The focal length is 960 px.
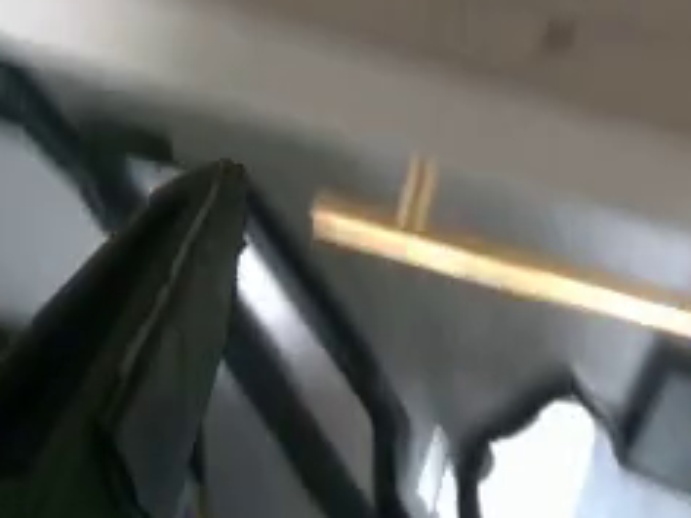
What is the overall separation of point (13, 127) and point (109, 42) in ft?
1.014

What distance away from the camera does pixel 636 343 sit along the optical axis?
2.384 feet

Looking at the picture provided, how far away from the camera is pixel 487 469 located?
77.5 centimetres

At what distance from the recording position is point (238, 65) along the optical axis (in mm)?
209

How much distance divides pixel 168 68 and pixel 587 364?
0.586m

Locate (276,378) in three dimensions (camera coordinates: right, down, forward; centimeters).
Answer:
(-3.3, 6.2, 51.6)

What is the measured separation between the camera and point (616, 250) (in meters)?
0.707

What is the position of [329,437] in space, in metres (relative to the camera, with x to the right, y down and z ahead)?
(-0.006, 0.095, 0.528)

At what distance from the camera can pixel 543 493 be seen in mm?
774

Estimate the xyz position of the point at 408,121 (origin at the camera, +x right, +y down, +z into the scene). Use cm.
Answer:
(1.3, -2.8, 19.7)

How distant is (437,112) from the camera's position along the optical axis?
195 millimetres

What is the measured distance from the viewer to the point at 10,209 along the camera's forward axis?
20.16 inches

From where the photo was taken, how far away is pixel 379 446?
0.534 meters

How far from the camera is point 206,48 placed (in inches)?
8.26

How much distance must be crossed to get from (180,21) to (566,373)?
59.1 centimetres
